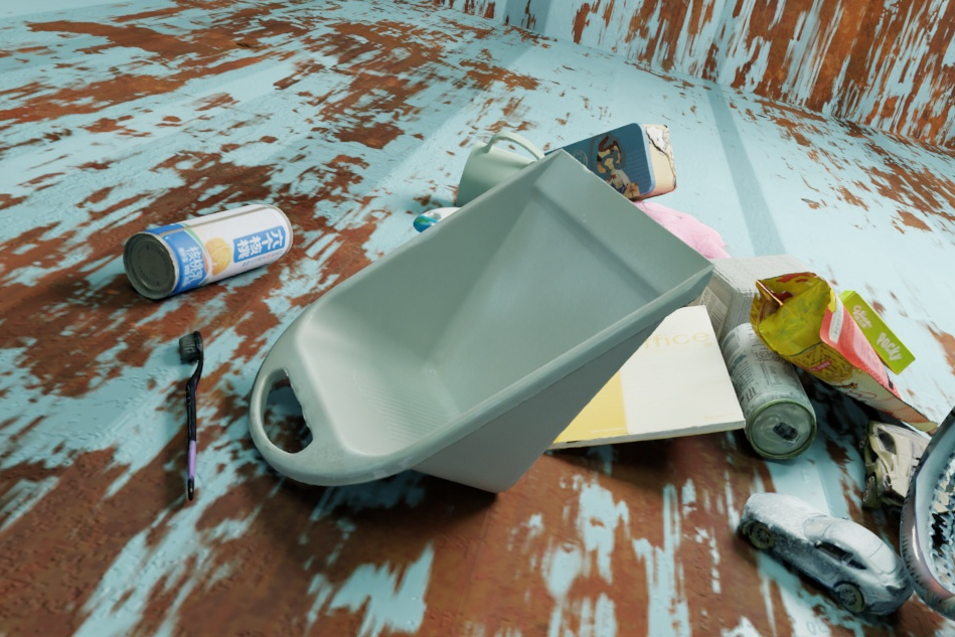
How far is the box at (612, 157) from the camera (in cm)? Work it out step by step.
Edge pixels: (561, 149), (672, 149)
Physical size ≈ 13.4 cm
Apparent size = 672 − 561 = 111 px
Focal length ≈ 920 px
Distance = focal length × physical size ÷ apparent size = 920 × 13.4 ÷ 111 = 111.1 cm
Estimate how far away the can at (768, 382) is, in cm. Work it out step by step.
Edge pixels: (746, 322), (786, 459)
Physical size ≈ 12.2 cm
Apparent size = √((786 − 746)² + (459 − 322)²) = 143 px
Distance = focal length × physical size ÷ apparent size = 920 × 12.2 ÷ 143 = 78.5 cm
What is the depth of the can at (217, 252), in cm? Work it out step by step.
Edge pixels: (125, 272), (290, 223)
Physical size ≈ 14.1 cm
Apparent size = √((290 − 125)² + (272 − 223)²) = 172 px
Distance = focal length × physical size ÷ apparent size = 920 × 14.1 ÷ 172 = 75.4 cm
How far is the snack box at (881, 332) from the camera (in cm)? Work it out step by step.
Edge pixels: (840, 292), (906, 367)
Physical size ≈ 10.0 cm
Apparent size = √((906 − 840)² + (367 − 292)²) = 100 px
Distance = focal length × physical size ÷ apparent size = 920 × 10.0 ÷ 100 = 92.0 cm
